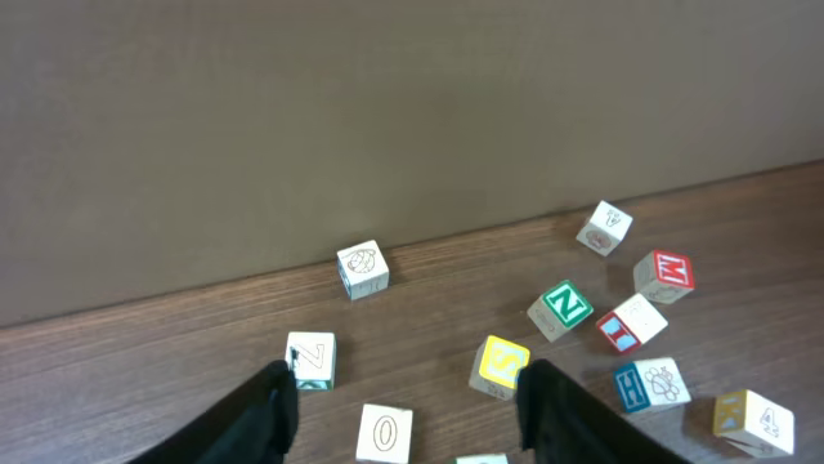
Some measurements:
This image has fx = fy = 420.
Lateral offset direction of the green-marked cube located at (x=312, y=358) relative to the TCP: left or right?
left

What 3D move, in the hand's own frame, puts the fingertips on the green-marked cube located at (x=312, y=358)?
2.5 inches left / 4.5 inches down / 5.1 inches forward

